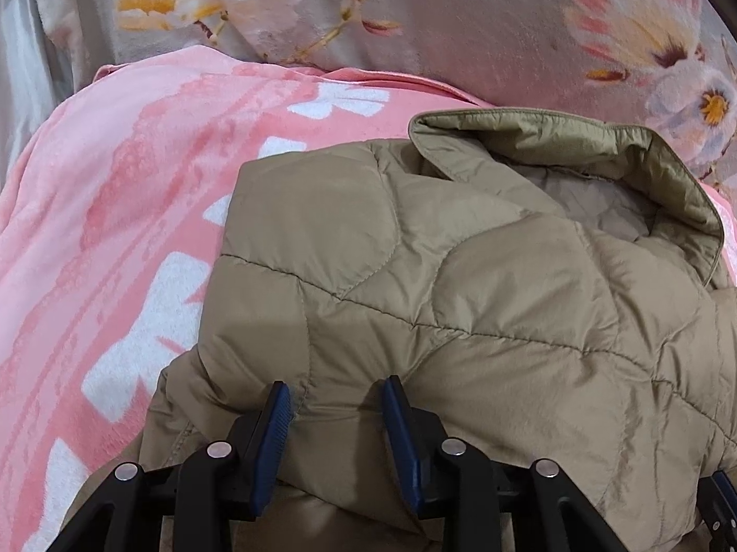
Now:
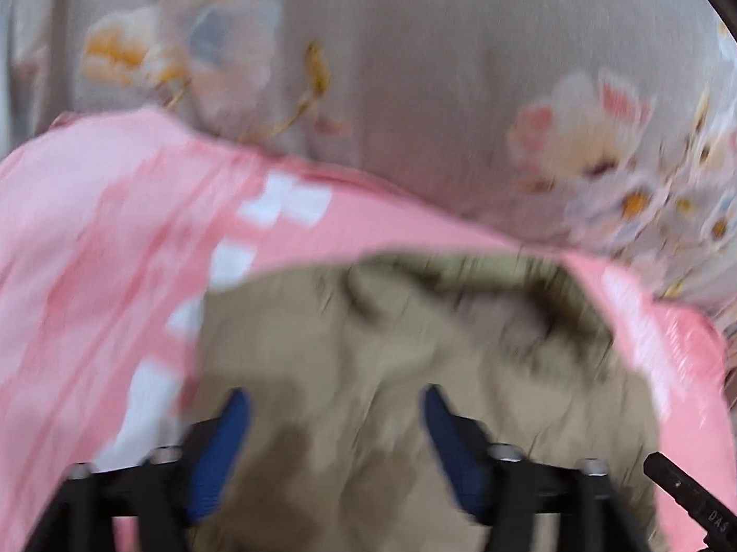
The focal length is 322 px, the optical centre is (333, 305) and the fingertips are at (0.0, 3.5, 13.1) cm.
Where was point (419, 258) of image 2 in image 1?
[490, 112]
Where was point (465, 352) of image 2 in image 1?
[560, 222]
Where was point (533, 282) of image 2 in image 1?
[627, 147]
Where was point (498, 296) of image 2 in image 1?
[590, 177]
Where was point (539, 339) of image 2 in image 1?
[641, 235]
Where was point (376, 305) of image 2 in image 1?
[442, 163]
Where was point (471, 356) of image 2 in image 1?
[567, 225]
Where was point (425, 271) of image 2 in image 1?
[499, 125]
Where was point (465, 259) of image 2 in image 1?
[545, 113]
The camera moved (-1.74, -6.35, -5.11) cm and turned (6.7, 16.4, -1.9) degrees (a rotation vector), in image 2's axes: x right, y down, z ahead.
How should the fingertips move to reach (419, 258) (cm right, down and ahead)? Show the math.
Same point in image 1: (490, 112)
Lens distortion: too large to triangulate
Depth: about 25.4 cm
Right of the camera: about 7.0 cm
Down from the camera: about -3.8 cm
From the fingertips = (right, down, depth) - fingertips = (7.0, -3.8, 25.4) - (0.0, 3.5, 13.1) = (7.0, -7.3, 12.3) cm
Is that point where the fingertips would close? no
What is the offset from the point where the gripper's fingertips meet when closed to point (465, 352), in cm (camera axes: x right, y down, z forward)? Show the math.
Same point in image 1: (560, 222)
Lens distortion: too large to triangulate
Depth: about 24.0 cm
Right of the camera: about 10.5 cm
Down from the camera: about 3.8 cm
From the fingertips = (right, down, depth) - fingertips = (10.5, 3.8, 24.0) - (0.0, 3.5, 13.1) = (10.5, 0.3, 10.9) cm
Is that point where the fingertips would close? no
